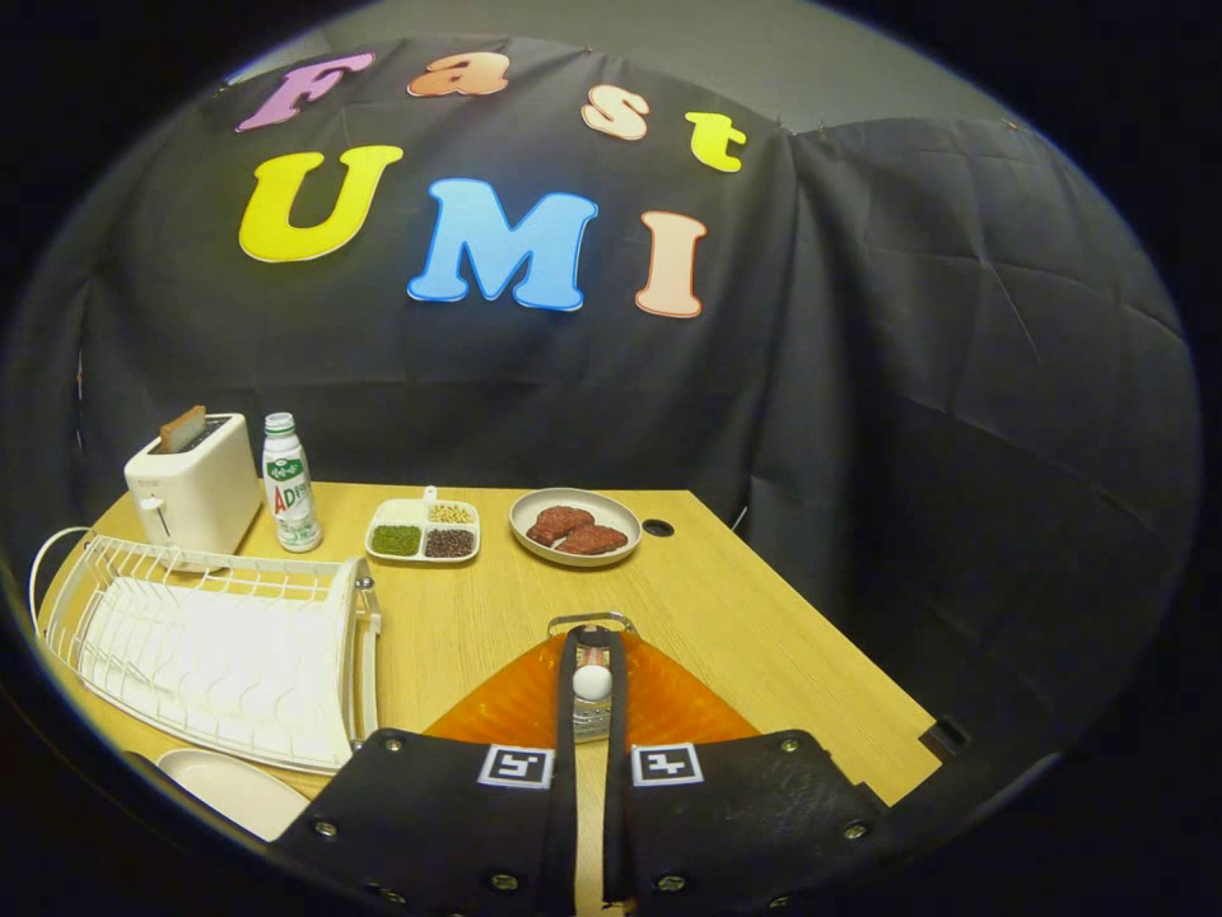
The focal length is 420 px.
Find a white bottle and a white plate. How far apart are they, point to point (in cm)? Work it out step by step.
White bottle: pixel (287, 475), depth ≈ 21.3 cm
White plate: pixel (603, 507), depth ≈ 35.4 cm
Offset in the image plane ≈ 20.6 cm
Depth offset = 35.4 - 21.3 = 14.1 cm
Straight-line distance = √(offset in the image plane² + depth offset²) = √(20.6² + 14.1²) = 25.0 cm
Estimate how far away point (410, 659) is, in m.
0.185
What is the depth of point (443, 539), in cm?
28.7
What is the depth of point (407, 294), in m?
0.356
